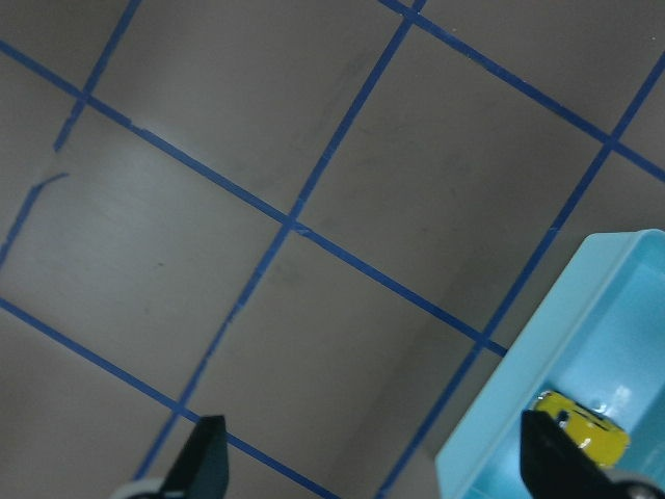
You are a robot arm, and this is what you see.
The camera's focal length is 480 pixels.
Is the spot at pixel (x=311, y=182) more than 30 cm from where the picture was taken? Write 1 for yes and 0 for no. 1
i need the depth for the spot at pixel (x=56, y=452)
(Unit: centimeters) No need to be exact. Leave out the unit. 54
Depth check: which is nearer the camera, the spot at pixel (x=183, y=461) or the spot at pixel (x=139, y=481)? spot at pixel (x=183, y=461)
